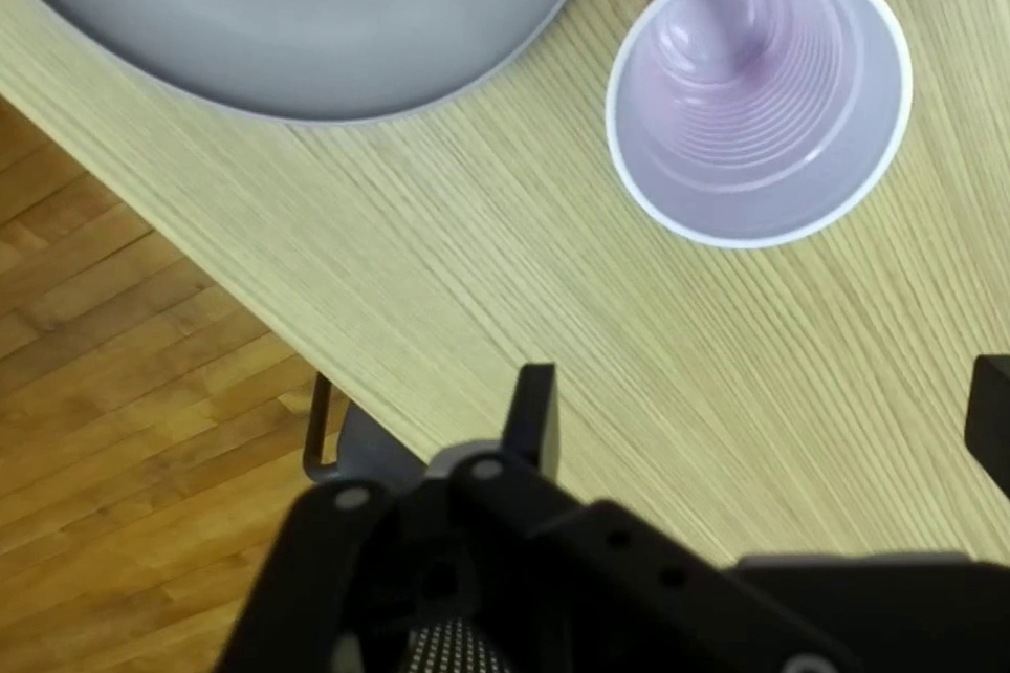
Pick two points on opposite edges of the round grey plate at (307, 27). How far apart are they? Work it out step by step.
Physical size ≈ 18.9 cm
Opposite edges: (78, 28), (542, 28)
Size in pixels = 542 - 78 = 464 px
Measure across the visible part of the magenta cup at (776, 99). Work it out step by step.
Physical size ≈ 9.1 cm
Opposite edges: (607, 99), (910, 99)
Size in pixels = 910 - 607 = 303 px
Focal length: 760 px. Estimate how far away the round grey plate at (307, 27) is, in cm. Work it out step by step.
Distance = focal length * physical size / size in pixels = 760 * 18.9 / 464 = 31.0 cm
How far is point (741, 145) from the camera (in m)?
0.30
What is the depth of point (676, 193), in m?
0.27
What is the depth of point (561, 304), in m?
0.41
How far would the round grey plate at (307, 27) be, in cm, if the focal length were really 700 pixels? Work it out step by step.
Distance = focal length * physical size / size in pixels = 700 * 18.9 / 464 = 28.5 cm
